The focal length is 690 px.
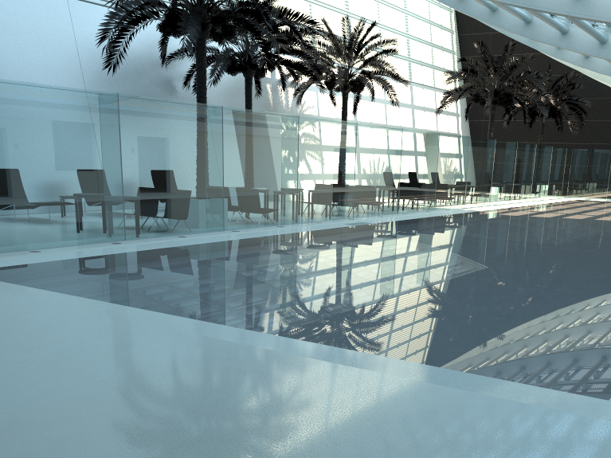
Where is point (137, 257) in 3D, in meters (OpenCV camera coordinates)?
(-2.79, 0.49, 11.80)

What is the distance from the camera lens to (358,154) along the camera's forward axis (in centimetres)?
2062

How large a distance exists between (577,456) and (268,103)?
82.1ft

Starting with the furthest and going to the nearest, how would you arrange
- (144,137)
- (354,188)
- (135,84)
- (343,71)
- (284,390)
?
(343,71)
(135,84)
(354,188)
(144,137)
(284,390)

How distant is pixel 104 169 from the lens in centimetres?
1321

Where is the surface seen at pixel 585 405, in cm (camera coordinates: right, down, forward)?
(205, 126, 486)

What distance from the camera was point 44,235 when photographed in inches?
480

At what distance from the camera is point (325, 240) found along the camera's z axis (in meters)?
15.0

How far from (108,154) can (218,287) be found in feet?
16.9

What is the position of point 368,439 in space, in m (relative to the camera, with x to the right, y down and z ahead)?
(0.38, 1.26, 4.07)

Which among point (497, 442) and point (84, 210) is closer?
point (497, 442)

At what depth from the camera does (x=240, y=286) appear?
30.8 feet

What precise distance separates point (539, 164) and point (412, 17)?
1084cm

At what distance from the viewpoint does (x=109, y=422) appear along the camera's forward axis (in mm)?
4274

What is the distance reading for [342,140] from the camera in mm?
19848

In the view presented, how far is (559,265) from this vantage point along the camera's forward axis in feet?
40.2

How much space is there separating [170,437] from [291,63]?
20401mm

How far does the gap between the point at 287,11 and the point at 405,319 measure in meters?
10.7

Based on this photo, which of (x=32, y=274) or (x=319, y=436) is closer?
(x=319, y=436)

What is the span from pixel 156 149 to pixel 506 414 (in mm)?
10931

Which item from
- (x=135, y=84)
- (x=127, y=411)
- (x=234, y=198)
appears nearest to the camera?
(x=127, y=411)

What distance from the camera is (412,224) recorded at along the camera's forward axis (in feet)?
65.0

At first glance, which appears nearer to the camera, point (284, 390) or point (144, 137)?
point (284, 390)
